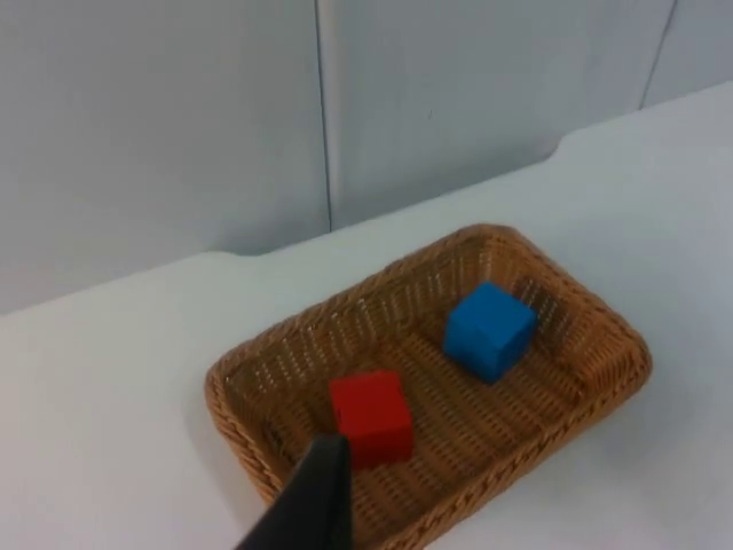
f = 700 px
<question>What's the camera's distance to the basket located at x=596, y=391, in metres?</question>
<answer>0.537 metres</answer>
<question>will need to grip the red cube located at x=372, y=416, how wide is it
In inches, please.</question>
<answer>2.0 inches</answer>
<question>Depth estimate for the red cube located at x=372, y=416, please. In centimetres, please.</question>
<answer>48.6 centimetres</answer>
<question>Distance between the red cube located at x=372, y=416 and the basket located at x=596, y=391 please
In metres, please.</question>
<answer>0.178 metres</answer>
